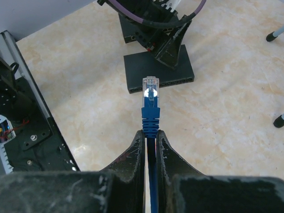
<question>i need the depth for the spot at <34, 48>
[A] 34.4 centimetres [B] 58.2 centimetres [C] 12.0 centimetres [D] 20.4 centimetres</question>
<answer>B</answer>
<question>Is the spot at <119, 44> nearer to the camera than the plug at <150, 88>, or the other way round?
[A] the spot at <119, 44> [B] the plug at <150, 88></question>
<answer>B</answer>
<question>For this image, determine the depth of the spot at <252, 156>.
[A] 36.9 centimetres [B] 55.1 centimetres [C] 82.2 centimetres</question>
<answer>A</answer>
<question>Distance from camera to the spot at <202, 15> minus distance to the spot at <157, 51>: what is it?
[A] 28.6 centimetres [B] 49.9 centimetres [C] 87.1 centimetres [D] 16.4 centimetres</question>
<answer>D</answer>
